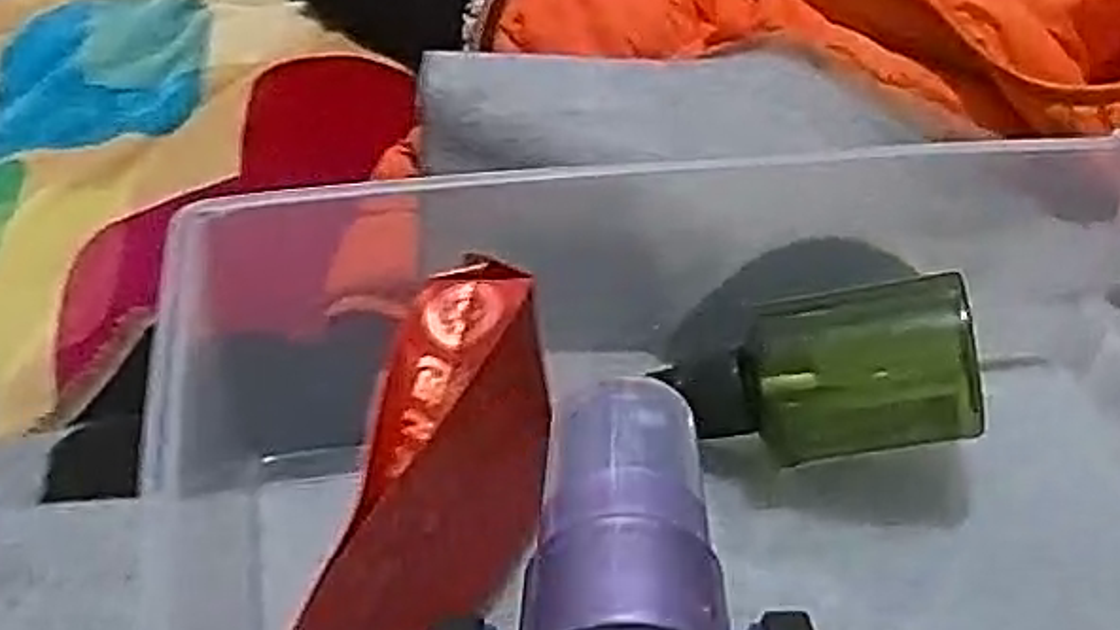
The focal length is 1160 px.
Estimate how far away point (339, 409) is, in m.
0.281
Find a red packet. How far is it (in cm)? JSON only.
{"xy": [455, 437], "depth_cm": 22.7}
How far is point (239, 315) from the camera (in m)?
0.260
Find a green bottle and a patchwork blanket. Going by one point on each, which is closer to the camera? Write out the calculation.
Green bottle: at (865, 369), depth ~ 27.1 cm
Patchwork blanket: at (129, 61), depth ~ 57.7 cm
Compare the depths: 27.1 < 57.7
Answer: green bottle
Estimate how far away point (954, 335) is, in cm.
26.3
